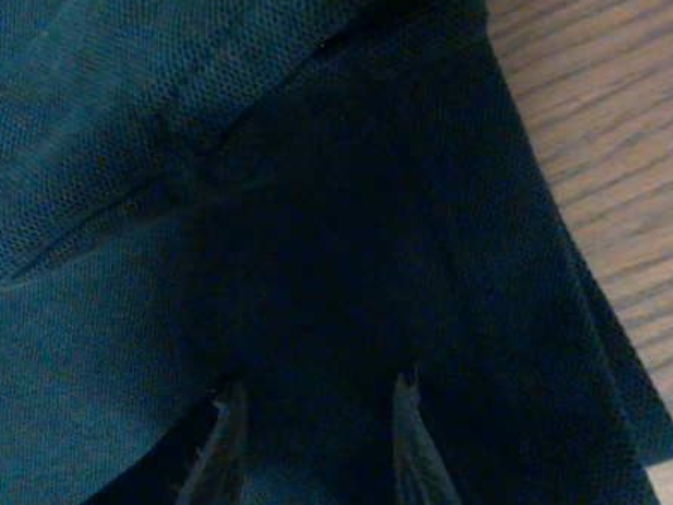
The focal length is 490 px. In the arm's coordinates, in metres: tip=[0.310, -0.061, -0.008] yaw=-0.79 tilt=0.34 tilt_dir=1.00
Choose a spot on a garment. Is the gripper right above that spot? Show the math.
Garment: at (194, 179)
Where the gripper would land: (321, 404)
Gap right in the image ≈ -0.025 m
Gap up in the image ≈ 0.044 m
Image right, in the arm's axes = (cos(yaw), sin(yaw)) = (cos(-0.79), sin(-0.79)) = (0.704, -0.710)
Image up, in the arm's axes = (-sin(yaw), cos(yaw)) = (0.710, 0.704)
Move = gap right × image right + gap up × image up = -0.025 × (0.704, -0.710) + 0.044 × (0.710, 0.704) = (0.014, 0.049) m
Target = tip + move = (0.310, -0.061) + (0.014, 0.049) = (0.324, -0.012) m
Length of the move = √(0.014² + 0.049²) = 0.051 m
Lined up (within 0.02 m)? 0.051 ≥ 0.02, so no
